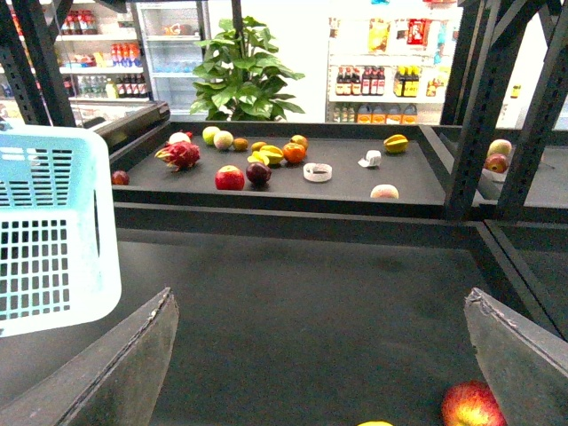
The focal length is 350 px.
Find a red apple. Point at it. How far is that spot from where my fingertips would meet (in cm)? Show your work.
Where the fingertips would meet: pixel (312, 296), depth ≈ 10.0 cm
Red apple: pixel (229, 177), depth ≈ 109.8 cm
Ahead = object depth - fingertip depth = 109.8 - 10.0 = 99.8 cm
Right of the fingertips ≈ -17.9 cm
Down from the fingertips ≈ -14.4 cm
Total distance = √(ahead² + right² + down²) = √(99.8² + (-17.9)² + (-14.4)²) = 102.4 cm
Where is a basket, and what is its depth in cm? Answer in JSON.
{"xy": [59, 271], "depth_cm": 50.9}
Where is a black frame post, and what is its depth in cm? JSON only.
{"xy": [551, 90], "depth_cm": 69.3}
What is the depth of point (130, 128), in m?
1.35
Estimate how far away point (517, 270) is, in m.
0.69
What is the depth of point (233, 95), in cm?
223.6
